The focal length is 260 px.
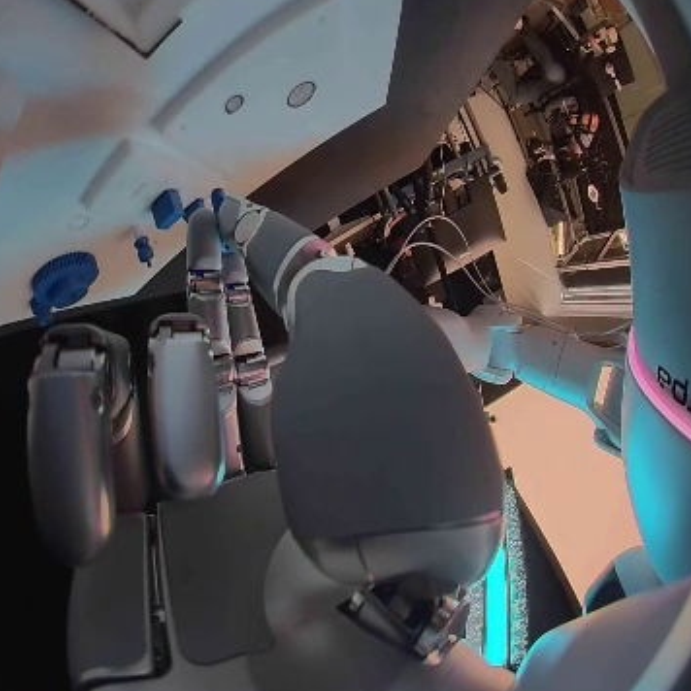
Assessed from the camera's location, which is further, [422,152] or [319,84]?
[422,152]

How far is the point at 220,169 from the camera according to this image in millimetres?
171

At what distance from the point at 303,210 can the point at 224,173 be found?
0.276 m

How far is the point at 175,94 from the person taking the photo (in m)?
0.087

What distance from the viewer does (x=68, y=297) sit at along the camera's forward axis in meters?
0.138

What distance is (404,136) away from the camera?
358 millimetres

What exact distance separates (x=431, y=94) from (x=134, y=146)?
0.325 metres

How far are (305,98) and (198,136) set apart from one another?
8.0 centimetres

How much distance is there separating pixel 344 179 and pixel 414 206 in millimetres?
463

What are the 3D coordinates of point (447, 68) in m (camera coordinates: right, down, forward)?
(0.127, -0.235, 0.214)

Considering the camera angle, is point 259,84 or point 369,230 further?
point 369,230

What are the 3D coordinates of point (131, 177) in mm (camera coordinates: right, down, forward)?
(-131, -84, 110)

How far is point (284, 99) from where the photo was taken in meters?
0.139

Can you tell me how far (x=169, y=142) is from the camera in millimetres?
111

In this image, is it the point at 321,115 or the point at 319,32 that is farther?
the point at 321,115

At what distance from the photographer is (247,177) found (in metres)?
0.213

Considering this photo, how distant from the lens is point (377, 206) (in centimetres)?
155.4

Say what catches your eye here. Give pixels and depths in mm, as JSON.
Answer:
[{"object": "small blue peg", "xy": [165, 206], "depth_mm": 146}]
